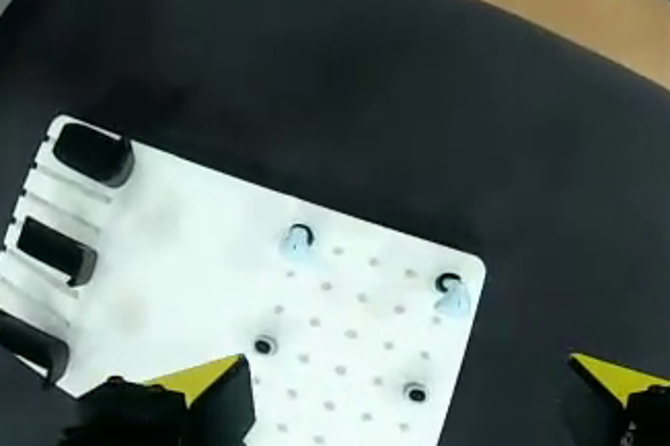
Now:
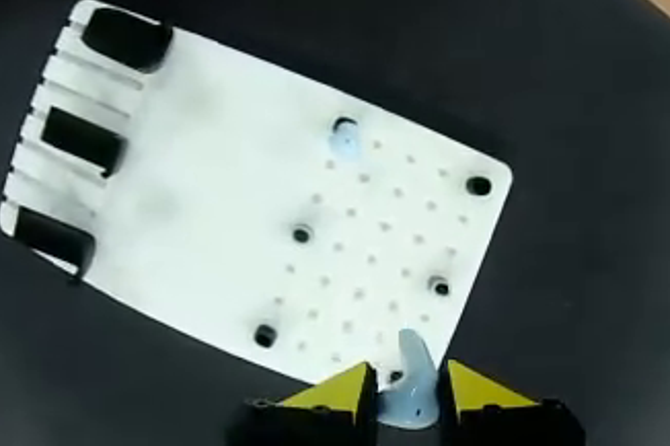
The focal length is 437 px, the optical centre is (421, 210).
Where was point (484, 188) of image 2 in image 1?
[455, 284]
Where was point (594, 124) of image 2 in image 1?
[571, 200]
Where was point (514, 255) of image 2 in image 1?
[499, 352]
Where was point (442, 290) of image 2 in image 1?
[418, 397]
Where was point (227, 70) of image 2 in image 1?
[189, 184]
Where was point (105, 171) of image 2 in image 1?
[72, 279]
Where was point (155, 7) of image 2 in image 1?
[122, 122]
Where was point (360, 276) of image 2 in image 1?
[329, 387]
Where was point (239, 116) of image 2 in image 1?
[199, 228]
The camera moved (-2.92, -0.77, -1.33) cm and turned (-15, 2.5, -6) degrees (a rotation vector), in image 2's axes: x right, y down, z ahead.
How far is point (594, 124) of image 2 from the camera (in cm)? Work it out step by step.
Same point in image 1: (571, 200)
Lens distortion: too large to triangulate
Depth by eye ≈ 27.3 cm
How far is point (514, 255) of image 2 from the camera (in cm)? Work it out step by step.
Same point in image 1: (499, 352)
Lens distortion: too large to triangulate
Depth by eye ≈ 26.1 cm
